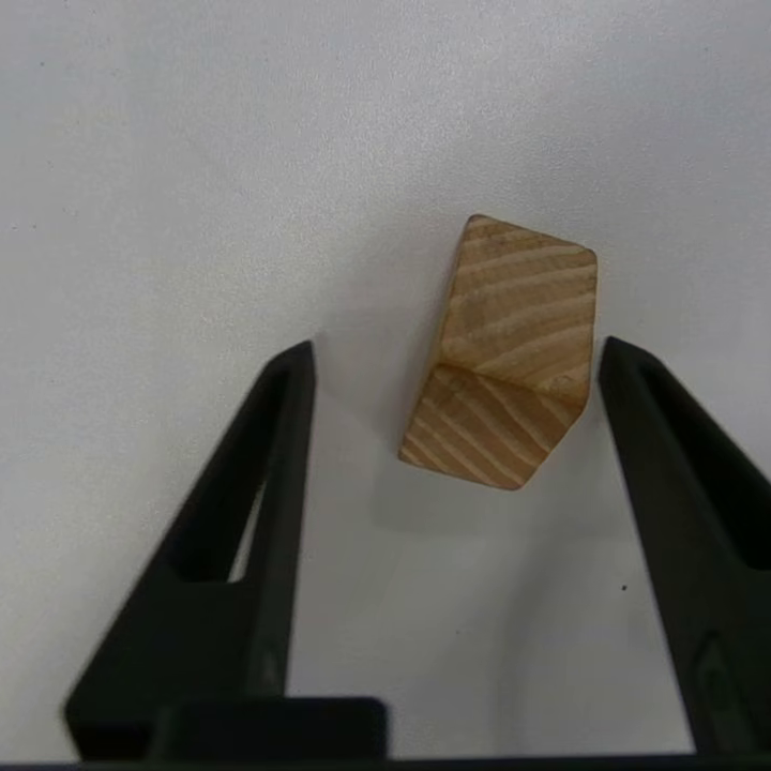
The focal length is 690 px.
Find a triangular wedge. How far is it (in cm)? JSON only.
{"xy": [507, 353], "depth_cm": 10.7}
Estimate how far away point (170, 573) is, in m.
0.085
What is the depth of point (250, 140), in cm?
12.1
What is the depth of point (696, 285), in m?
0.126
